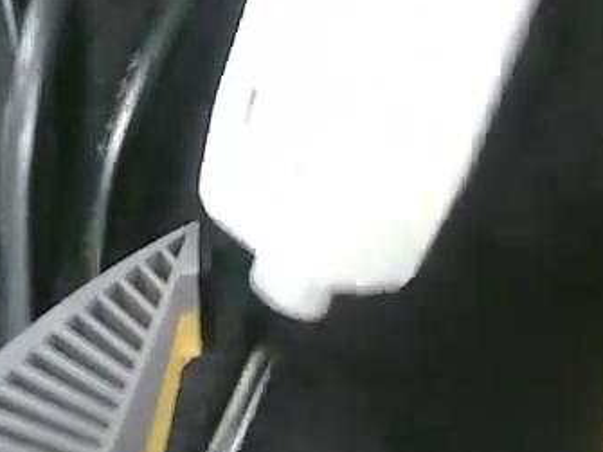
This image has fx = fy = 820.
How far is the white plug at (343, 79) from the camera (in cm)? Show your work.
Physical size ≈ 3.7 cm
Endpoints: (235, 37), (483, 134)
Apparent size = √((483 - 235)² + (134 - 37)²) = 266 px
Depth = focal length · physical size / apparent size = 820 · 3.7 / 266 = 11.4 cm
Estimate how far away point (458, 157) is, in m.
0.11
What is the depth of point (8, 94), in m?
0.13
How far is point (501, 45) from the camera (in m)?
0.11
